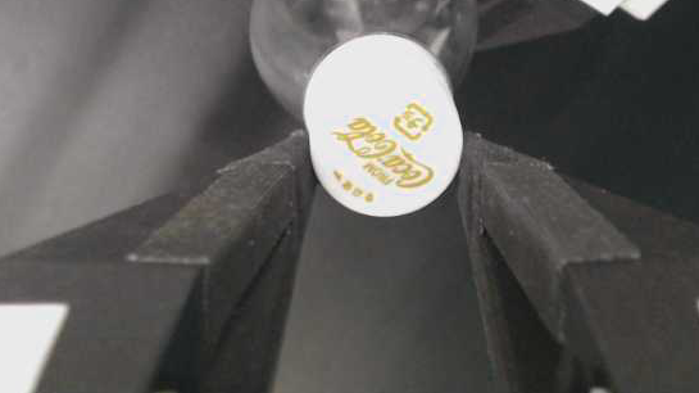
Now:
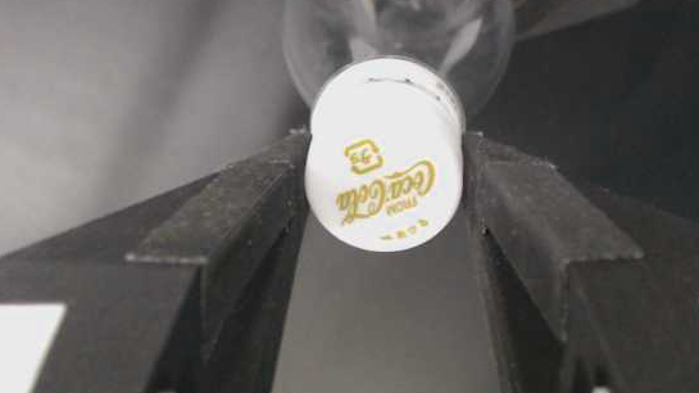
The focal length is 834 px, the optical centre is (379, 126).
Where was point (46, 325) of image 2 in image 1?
on the gripper
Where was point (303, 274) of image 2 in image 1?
hidden
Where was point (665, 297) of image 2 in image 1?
on the gripper
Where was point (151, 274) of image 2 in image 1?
on the gripper
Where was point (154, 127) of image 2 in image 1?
[61, 130]
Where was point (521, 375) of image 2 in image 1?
on the gripper
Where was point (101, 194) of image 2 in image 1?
out of view
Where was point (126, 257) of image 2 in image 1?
on the gripper
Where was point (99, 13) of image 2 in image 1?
[15, 0]
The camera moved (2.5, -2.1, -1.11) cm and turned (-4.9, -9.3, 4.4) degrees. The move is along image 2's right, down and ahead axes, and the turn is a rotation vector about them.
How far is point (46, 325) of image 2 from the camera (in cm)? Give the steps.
Match in image 1: it moves with the camera, so can't triangulate
Depth ≈ 7.9 cm
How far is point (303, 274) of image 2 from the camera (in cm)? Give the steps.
Match in image 1: hidden, so can't triangulate
Depth ≈ 40.1 cm
